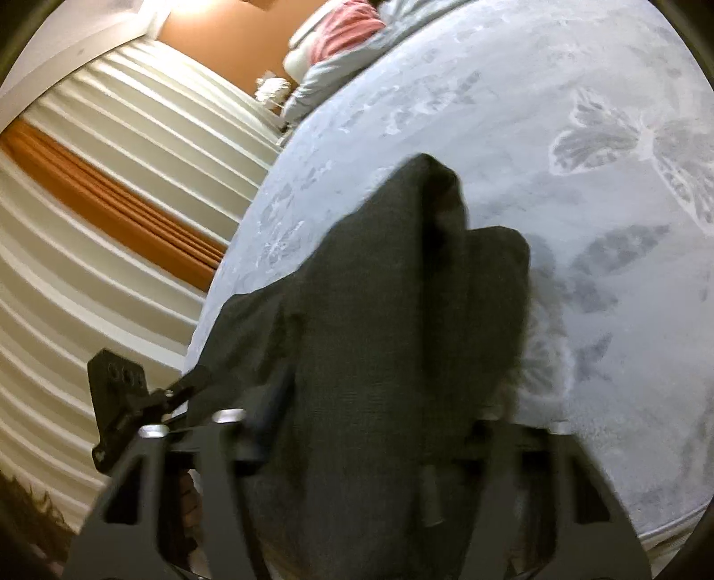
Estimate the camera's range to the spot at pixel <242, 215>. Measure in millimetres. Number only.
=> 1523
What's the range from the camera to the spot at pixel <433, 98> in millimetres? Number only.
=> 288
Which is nearer to the camera, would you say: the spot at pixel <182, 333> or the spot at pixel <198, 105>?
=> spot at pixel <182, 333>
which is deeper the spot at pixel <212, 80> or the spot at pixel <515, 177>
=> spot at pixel <212, 80>
Let me know the depth of the spot at pixel <555, 307>. Measure in millimetres. Number only.
=> 105
